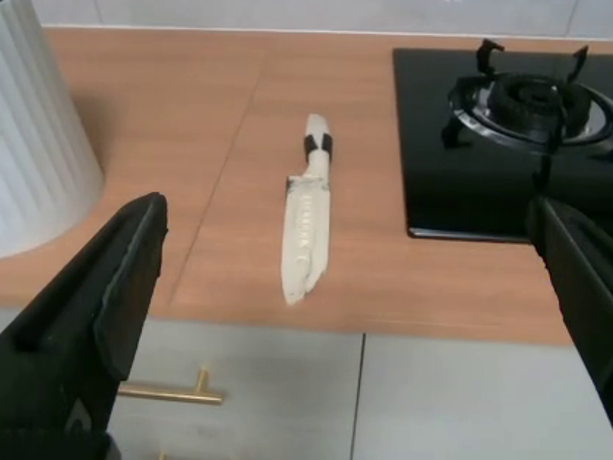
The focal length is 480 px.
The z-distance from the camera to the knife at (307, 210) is four hundred twenty-seven millimetres.
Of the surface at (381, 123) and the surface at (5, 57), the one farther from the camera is the surface at (381, 123).
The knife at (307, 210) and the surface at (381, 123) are one hundred ninety-six millimetres apart.
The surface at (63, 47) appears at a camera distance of seven hundred forty-four millimetres.
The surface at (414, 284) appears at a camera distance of three hundred eighty-two millimetres.
